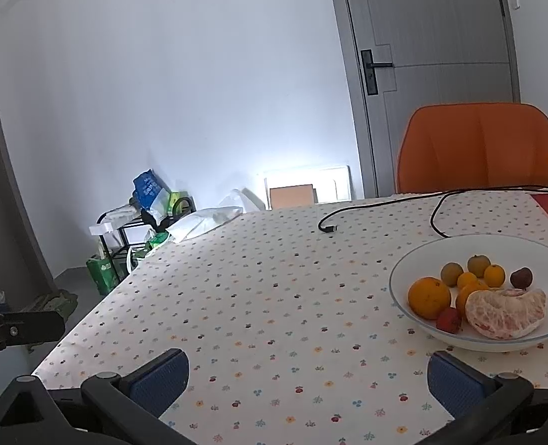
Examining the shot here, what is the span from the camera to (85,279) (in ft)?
8.716

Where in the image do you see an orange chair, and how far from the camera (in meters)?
[479,145], 0.847 meters

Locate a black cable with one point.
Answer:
[431, 221]

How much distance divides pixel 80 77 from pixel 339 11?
65.55 inches

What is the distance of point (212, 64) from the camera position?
1929 mm

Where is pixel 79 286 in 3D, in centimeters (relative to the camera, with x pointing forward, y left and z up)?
(257.9, 150.7, -45.1)

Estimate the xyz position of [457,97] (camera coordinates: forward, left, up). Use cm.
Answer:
(166.5, -90.5, 65.8)

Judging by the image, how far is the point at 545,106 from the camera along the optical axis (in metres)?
1.281

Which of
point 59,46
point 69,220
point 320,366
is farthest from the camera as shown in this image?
point 69,220

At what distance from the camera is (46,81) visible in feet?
7.195

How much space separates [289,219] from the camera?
28.65 inches

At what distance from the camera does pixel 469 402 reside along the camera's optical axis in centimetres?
8.6

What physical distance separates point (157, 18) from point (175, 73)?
0.378 metres

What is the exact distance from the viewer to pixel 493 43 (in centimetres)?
150.7

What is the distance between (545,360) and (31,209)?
316.8 cm

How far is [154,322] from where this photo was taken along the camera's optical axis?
0.462 metres

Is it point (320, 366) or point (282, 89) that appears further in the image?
point (282, 89)

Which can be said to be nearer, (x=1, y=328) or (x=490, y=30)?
(x=1, y=328)

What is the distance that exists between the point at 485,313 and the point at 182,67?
2.072m
